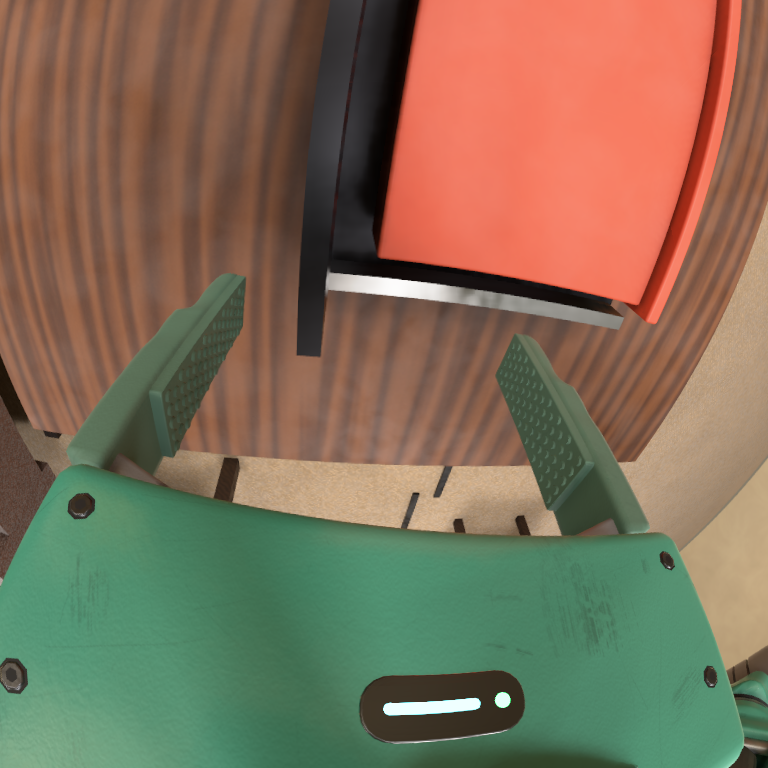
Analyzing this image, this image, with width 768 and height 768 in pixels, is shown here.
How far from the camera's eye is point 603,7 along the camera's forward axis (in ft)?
0.286

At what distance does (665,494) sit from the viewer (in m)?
2.038

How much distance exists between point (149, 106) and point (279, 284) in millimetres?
147

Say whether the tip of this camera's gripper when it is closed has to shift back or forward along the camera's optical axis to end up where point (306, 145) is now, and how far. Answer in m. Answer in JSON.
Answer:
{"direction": "forward", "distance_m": 0.041}

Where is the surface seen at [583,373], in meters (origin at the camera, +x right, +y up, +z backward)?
(0.173, 0.009, -0.303)

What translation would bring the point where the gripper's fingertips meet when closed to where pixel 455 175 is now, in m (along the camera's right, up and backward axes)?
(0.031, 0.063, 0.006)

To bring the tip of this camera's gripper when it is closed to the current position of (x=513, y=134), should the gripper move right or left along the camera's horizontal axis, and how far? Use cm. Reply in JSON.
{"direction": "right", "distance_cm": 5.4}

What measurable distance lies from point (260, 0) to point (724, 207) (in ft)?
1.206

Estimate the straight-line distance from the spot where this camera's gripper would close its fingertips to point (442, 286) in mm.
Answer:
81

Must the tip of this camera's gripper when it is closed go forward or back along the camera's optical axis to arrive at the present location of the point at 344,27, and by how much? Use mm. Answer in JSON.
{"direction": "back", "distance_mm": 63}

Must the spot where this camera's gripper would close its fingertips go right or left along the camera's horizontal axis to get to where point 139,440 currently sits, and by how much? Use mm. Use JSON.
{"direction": "left", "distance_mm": 52}

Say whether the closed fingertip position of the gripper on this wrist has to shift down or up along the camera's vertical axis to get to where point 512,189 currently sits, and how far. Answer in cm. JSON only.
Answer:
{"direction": "up", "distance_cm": 6.1}

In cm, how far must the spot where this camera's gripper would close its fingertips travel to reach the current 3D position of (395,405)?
16.7

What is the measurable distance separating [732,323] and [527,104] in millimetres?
1893

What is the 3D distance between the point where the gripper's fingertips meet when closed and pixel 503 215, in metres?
0.074

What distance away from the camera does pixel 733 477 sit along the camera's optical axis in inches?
84.31

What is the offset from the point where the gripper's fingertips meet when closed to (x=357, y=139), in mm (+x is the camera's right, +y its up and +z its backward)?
(-13, 109, -32)

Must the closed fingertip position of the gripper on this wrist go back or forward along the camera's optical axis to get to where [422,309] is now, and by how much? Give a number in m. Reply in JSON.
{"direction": "forward", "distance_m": 0.112}

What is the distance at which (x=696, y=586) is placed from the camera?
2596mm

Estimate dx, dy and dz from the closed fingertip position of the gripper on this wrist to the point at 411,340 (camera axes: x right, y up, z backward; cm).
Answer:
(2.1, 1.0, -12.7)
